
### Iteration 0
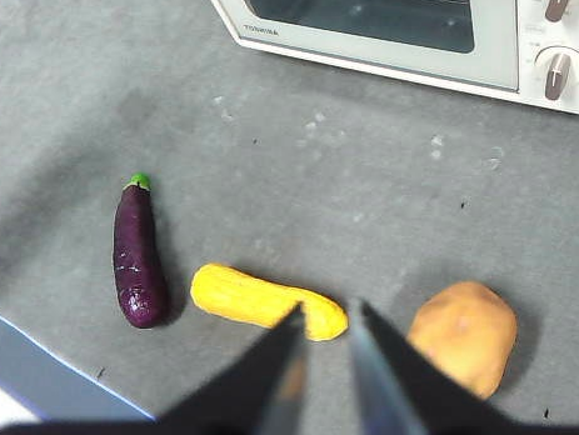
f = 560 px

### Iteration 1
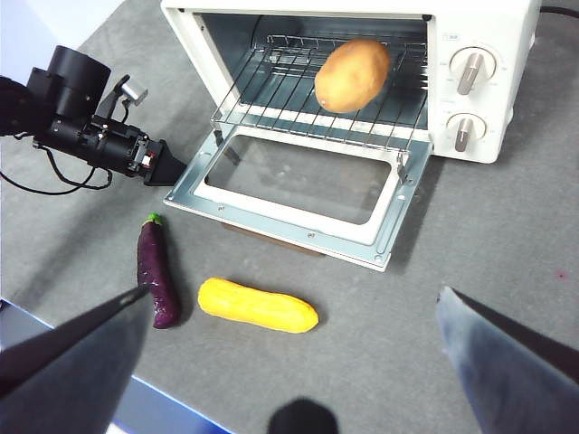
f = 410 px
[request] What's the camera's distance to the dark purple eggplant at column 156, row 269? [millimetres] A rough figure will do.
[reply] Approximately 468 mm.
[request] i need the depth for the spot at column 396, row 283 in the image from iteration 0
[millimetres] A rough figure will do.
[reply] Approximately 439 mm.
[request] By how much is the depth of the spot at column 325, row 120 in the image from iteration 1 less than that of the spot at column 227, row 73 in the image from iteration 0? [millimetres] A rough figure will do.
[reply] 116 mm.
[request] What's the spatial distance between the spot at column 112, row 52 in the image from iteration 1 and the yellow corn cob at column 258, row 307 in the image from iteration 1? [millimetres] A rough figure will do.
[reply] Approximately 681 mm.
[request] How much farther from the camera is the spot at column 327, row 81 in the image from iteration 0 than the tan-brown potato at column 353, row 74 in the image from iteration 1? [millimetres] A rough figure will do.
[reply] 158 mm.
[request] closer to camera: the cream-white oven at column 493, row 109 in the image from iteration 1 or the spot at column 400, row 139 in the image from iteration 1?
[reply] The cream-white oven at column 493, row 109 in the image from iteration 1.
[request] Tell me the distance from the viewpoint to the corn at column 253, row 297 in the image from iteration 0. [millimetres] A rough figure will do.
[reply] Approximately 436 mm.
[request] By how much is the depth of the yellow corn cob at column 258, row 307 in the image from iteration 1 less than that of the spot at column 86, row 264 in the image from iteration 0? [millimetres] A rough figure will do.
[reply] 144 mm.
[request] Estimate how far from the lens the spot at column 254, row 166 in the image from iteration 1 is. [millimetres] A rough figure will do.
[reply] Approximately 570 mm.
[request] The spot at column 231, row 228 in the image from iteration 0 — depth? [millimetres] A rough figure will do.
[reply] Approximately 519 mm.
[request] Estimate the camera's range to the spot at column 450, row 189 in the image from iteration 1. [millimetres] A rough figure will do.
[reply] Approximately 469 mm.
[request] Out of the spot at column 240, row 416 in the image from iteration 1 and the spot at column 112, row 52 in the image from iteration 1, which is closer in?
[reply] The spot at column 240, row 416 in the image from iteration 1.
